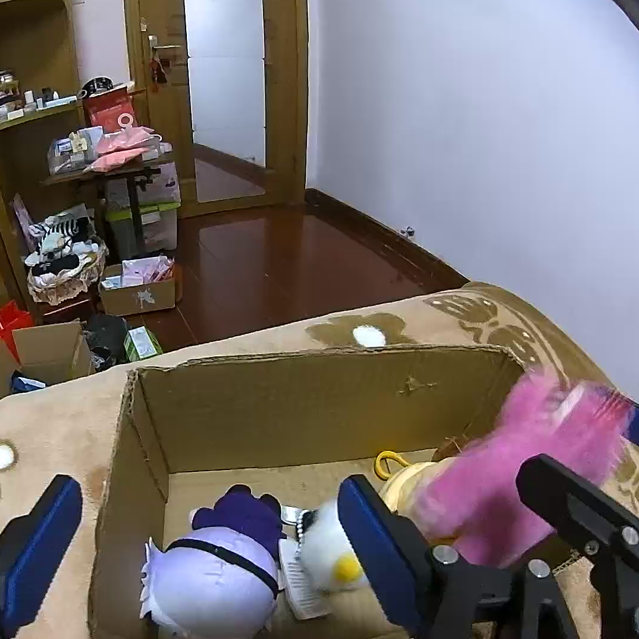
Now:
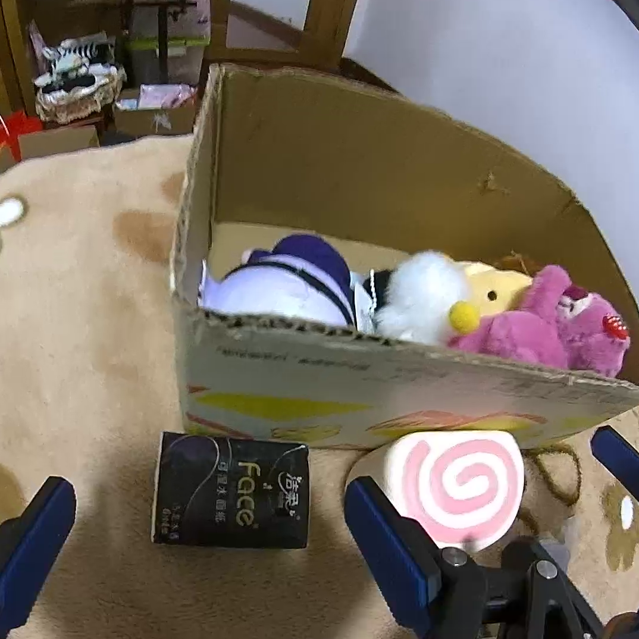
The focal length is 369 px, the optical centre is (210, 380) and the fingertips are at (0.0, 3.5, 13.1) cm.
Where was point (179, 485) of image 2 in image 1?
out of view
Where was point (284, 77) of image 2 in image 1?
[192, 365]
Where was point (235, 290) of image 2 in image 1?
[167, 574]
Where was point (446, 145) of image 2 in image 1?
[358, 371]
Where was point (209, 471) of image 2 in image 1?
out of view
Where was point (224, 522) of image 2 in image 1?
out of view
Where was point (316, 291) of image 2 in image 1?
[231, 565]
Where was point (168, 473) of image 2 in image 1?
out of view
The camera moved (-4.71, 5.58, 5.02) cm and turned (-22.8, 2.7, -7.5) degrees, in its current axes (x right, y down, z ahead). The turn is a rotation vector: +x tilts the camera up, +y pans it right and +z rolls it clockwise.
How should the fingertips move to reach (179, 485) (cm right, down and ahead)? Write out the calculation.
Match in image 1: out of view, so can't triangulate
Depth by eye ≈ 14.0 cm
Right of the camera = (x - centre x) * depth / focal length = (179 - 210) * 14.0 / 369 = -1.2 cm
Down from the camera = (y - centre y) * depth / focal length = (485 - 380) * 14.0 / 369 = 4.0 cm
From the fingertips = (right, down, depth) - fingertips = (-1.2, 4.0, 14.0) - (0.0, 3.5, 13.1) = (-1.2, 0.5, 0.9) cm
Between the fingers? maybe
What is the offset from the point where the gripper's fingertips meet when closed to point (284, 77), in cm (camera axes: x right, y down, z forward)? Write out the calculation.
Match in image 1: (192, 365)
Lens distortion: too large to triangulate
Depth by eye ≈ 12.2 cm
Right of the camera ≈ 3.4 cm
Down from the camera ≈ -13.8 cm
From the fingertips = (right, down, depth) - fingertips = (3.4, -13.8, 12.2) - (0.0, 3.5, 13.1) = (3.4, -17.3, -0.9) cm
Between the fingers? no
